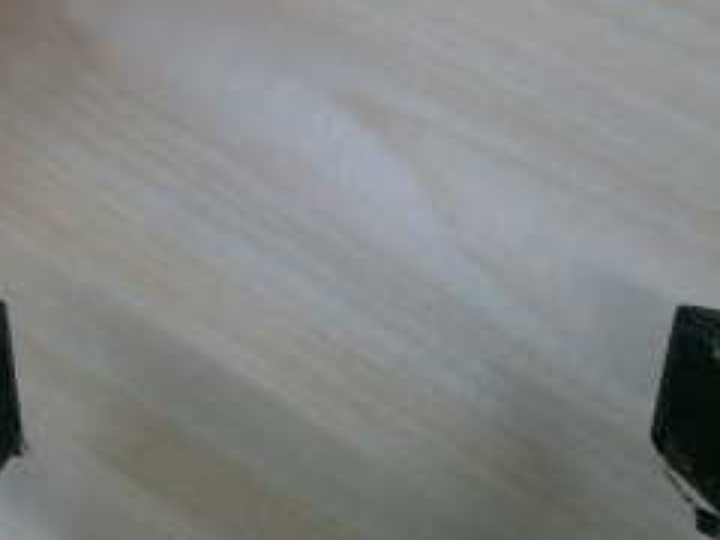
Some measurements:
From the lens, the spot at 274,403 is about 0.113 meters away.
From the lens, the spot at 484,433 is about 0.117 meters away.
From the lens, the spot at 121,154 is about 0.120 meters away.
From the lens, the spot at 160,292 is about 0.115 meters away.
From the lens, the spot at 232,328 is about 0.115 meters away.
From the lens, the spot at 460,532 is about 0.112 meters away.
